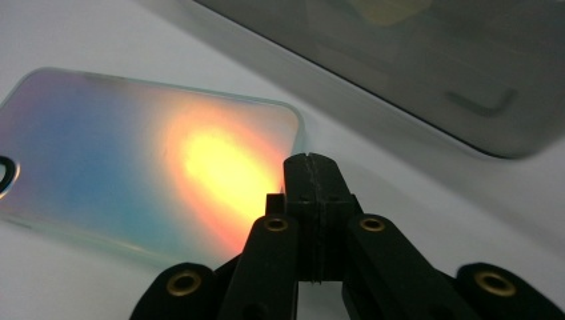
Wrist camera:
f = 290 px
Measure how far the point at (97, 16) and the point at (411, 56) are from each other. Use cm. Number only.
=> 18.2
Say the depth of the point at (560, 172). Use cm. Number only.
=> 10.7
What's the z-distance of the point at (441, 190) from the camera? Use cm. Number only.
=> 10.8
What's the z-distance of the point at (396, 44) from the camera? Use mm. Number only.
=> 138
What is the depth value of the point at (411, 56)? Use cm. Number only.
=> 13.3
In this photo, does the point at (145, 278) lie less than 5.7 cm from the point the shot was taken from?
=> no
